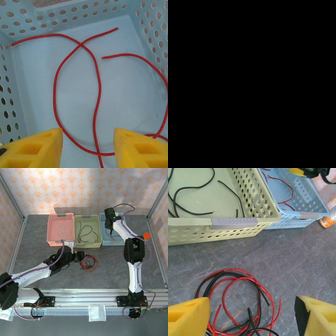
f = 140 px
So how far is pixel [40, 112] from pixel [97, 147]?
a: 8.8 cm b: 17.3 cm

a: 8.8 cm

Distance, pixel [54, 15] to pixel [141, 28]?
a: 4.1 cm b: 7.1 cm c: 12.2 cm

c: 12.2 cm

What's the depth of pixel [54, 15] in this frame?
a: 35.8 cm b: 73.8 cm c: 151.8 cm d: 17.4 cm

d: 17.4 cm

